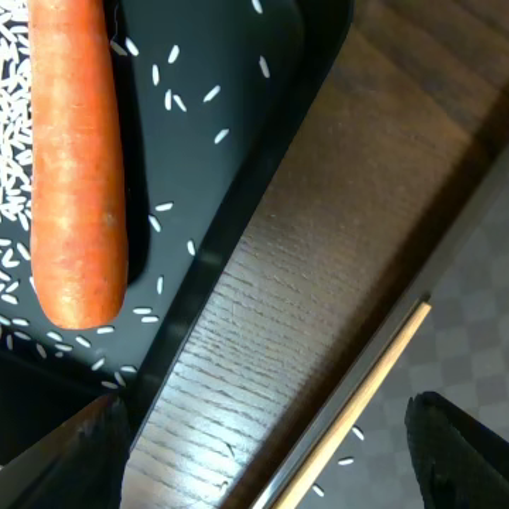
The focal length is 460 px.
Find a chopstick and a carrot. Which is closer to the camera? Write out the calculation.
Chopstick: at (301, 481), depth: about 19.4 cm
Carrot: at (78, 238), depth: about 14.2 cm
Comparison: 14.2 < 19.4
Closer to the camera: carrot
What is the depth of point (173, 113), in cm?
16.0
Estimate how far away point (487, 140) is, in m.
0.17
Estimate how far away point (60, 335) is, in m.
0.18
